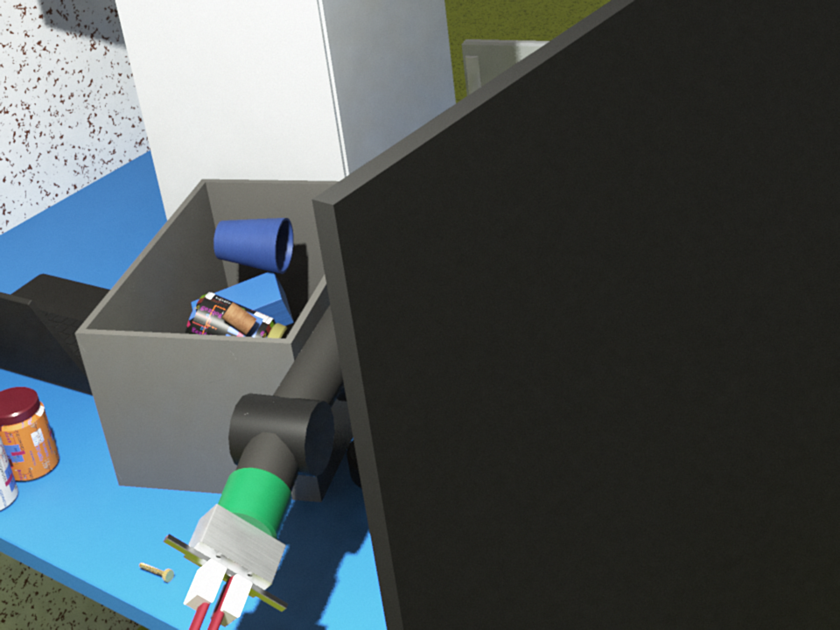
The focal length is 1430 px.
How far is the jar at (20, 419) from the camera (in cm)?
175.3
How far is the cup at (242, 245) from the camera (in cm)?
186.4
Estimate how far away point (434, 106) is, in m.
2.144
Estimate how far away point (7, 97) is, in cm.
228.4
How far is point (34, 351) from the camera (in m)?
1.861
